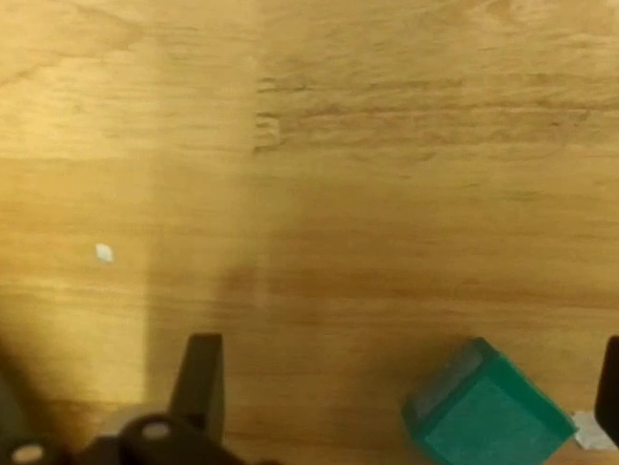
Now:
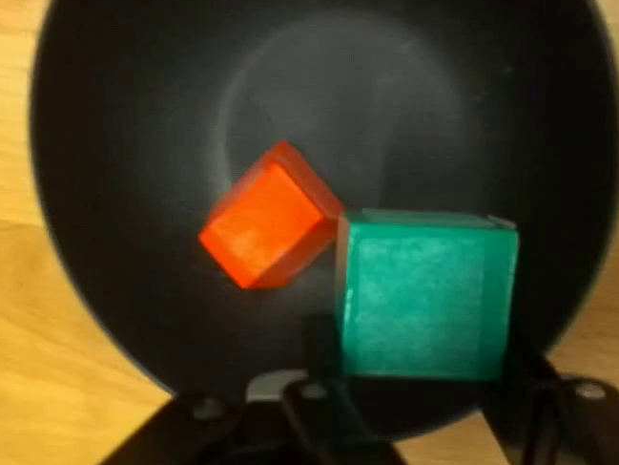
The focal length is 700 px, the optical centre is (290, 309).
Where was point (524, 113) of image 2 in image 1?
hidden
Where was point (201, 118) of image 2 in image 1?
out of view
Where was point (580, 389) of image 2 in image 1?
on the gripper
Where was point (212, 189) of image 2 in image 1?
out of view
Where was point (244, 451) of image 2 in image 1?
on the gripper
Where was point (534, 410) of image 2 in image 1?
on the gripper
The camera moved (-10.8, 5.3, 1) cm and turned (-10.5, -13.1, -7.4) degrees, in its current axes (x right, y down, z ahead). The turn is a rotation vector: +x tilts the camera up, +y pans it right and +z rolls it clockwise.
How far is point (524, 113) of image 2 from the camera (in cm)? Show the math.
Match in image 1: hidden, so can't triangulate
Depth by eye ≈ 22.3 cm
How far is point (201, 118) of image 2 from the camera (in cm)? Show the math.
Match in image 1: out of view, so can't triangulate
Depth by eye ≈ 26.0 cm
